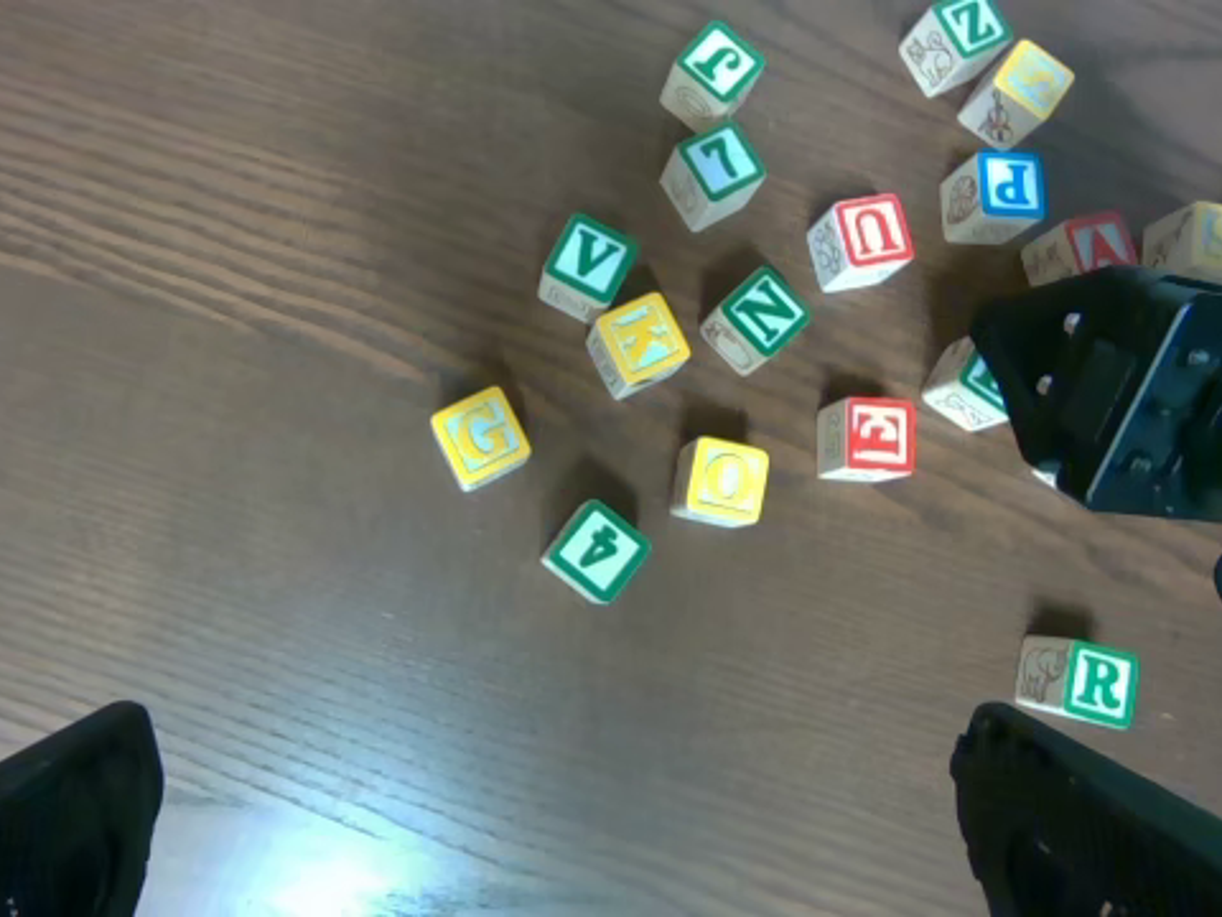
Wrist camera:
Depth of the cube at (x=599, y=551) from the viewer? 318 mm
In the real world, how wide is the cube at (x=599, y=551)? 31 mm
